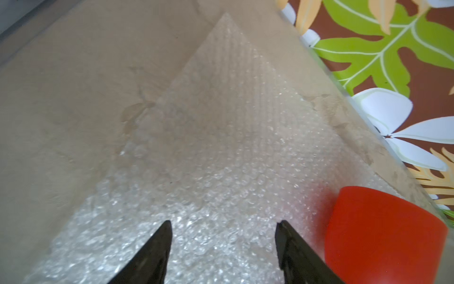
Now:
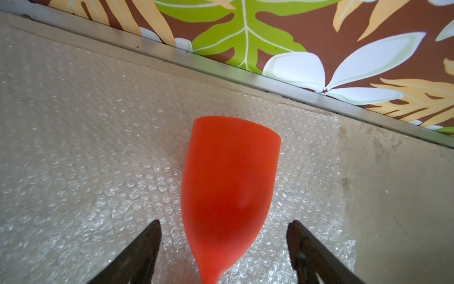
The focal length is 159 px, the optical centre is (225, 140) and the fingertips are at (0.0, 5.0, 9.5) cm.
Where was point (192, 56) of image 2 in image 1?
[310, 51]
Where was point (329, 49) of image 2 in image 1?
[428, 105]
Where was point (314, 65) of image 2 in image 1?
[401, 111]
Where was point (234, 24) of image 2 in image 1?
[373, 45]
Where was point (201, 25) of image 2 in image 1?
[345, 31]
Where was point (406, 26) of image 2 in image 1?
out of view
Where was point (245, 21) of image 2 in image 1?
[385, 48]
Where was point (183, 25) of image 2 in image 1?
[329, 23]
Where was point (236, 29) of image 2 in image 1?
[369, 50]
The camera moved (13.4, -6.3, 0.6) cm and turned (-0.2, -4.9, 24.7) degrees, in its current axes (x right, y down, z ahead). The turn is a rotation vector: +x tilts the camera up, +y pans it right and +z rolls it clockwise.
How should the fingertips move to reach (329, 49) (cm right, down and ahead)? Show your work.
Same point in image 1: (428, 105)
Lens distortion: small
With the camera's turn undone = (428, 105) rotated by (0.2, 4.9, -24.7) degrees = (429, 6)
Parallax in x = 429 - 329 = 100 px
Pixels from centre = 429 - 225 = 204 px
Depth = (focal length × move right - pixels from centre × move ahead) / parallax = (159 × 13.4 - 204 × 0.6) / 100 = (2130.6 - 122.4) / 100 = 2008.2 / 100 = 20.1 cm
Right of the camera ≈ 13.2 cm
Down from the camera ≈ -10.7 cm
Offset = (right, down, depth) - fingertips = (13.2, -10.7, 20.1) - (0.0, 5.0, 9.5) = (13.2, -15.7, 10.6) cm
Between the fingers? no
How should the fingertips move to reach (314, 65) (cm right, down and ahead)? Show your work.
Same point in image 1: (401, 111)
Lens distortion: small
With the camera's turn undone = (401, 111) rotated by (0.2, 4.9, -24.7) degrees = (402, 26)
Parallax in x = 402 - 314 = 88 px
Pixels from centre = 402 - 225 = 177 px
Depth = (focal length × move right - pixels from centre × move ahead) / parallax = (159 × 13.4 - 177 × 0.6) / 88 = (2130.6 - 106.2) / 88 = 2024.4 / 88 = 23.0 cm
Right of the camera ≈ 12.8 cm
Down from the camera ≈ -10.1 cm
Offset = (right, down, depth) - fingertips = (12.8, -10.1, 23.0) - (0.0, 5.0, 9.5) = (12.8, -15.1, 13.5) cm
Between the fingers? no
